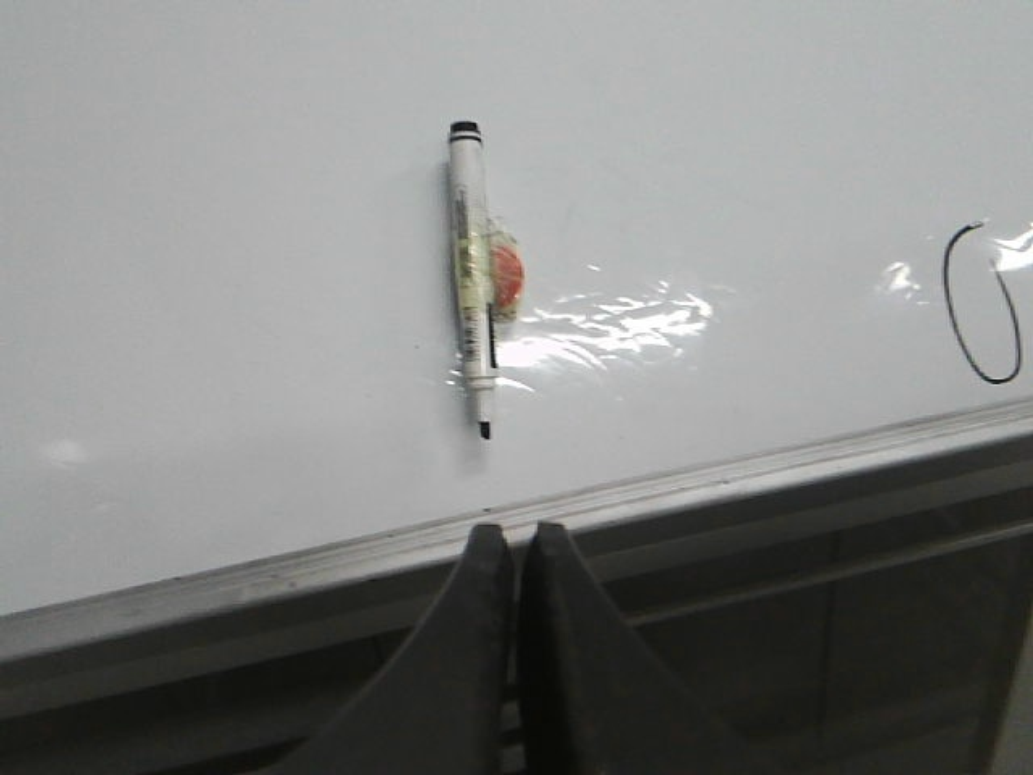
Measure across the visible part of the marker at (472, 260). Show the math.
True span ≈ 13.6 cm
Edge pixels: (461, 121), (486, 438)
Span in pixels = √((486 − 461)² + (438 − 121)²) = 318 px
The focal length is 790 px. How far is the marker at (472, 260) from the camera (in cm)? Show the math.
Depth = focal length × true span ÷ span in pixels = 790 × 13.6 ÷ 318 = 33.8 cm
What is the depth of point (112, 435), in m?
0.341
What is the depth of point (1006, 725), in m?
0.578
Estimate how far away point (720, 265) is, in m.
0.376
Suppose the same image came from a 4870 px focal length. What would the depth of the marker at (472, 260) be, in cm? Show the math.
Depth = focal length × true span ÷ span in pixels = 4870 × 13.6 ÷ 318 = 208.3 cm
